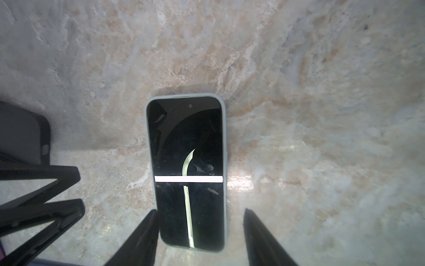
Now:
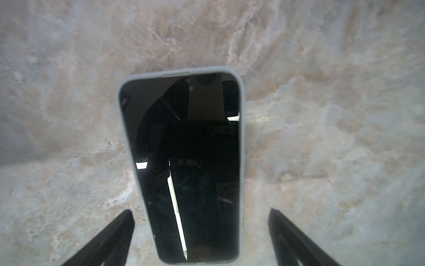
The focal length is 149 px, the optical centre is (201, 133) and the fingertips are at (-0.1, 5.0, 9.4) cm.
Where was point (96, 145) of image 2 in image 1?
[129, 141]
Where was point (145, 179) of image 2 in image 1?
[156, 169]
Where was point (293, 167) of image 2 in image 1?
[269, 172]
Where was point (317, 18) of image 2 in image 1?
[277, 63]
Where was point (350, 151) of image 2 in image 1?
[317, 162]
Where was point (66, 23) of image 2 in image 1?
[123, 66]
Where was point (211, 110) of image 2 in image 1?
[204, 122]
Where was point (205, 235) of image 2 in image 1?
[198, 221]
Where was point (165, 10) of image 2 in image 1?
[179, 59]
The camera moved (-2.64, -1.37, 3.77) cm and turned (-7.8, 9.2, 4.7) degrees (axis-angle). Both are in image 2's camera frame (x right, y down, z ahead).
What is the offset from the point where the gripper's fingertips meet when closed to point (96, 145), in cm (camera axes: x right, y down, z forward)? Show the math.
Match in image 1: (129, 141)
Lens distortion: small
With the camera's turn undone = (129, 141) rotated by (7.8, -9.2, -4.7) degrees = (97, 128)
Disparity in y = 128 - 145 = -17 px
Pixels from centre = 128 - 133 = -5 px
Depth = (focal length * move down - pixels from centre * move ahead) / disparity = (149 * (-1.37) - (-5) * 3.77) / (-17) = (-204.13 - (-18.85)) / (-17) = -185.28 / (-17) = 10.9 cm
Right of the camera = (x - centre x) * depth / focal length = (96 - 201) * 10.9 / 149 = -7.7 cm
Down from the camera = (y - centre y) * depth / focal length = (145 - 133) * 10.9 / 149 = 0.9 cm
Offset = (right, down, depth) - fingertips = (-7.7, 0.9, 10.9) - (-0.1, 5.0, 9.4) = (-7.6, -4.1, 1.5) cm
Would closing now pinch that exact spot? no
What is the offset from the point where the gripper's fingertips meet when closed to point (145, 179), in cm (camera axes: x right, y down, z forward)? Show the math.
Match in image 1: (156, 169)
Lens distortion: small
With the camera's turn undone = (156, 169) rotated by (7.8, -9.2, -4.7) degrees = (132, 154)
Disparity in y = 154 - 179 = -25 px
Pixels from centre = 154 - 133 = 21 px
Depth = (focal length * move down - pixels from centre * move ahead) / disparity = (149 * (-1.37) - 21 * 3.77) / (-25) = (-204.13 - 79.17) / (-25) = -283.3 / (-25) = 11.3 cm
Right of the camera: about -4.2 cm
Down from the camera: about 3.2 cm
Offset = (right, down, depth) - fingertips = (-4.2, 3.2, 11.3) - (-0.1, 5.0, 9.4) = (-4.1, -1.8, 1.9) cm
Would closing now pinch that exact spot? no
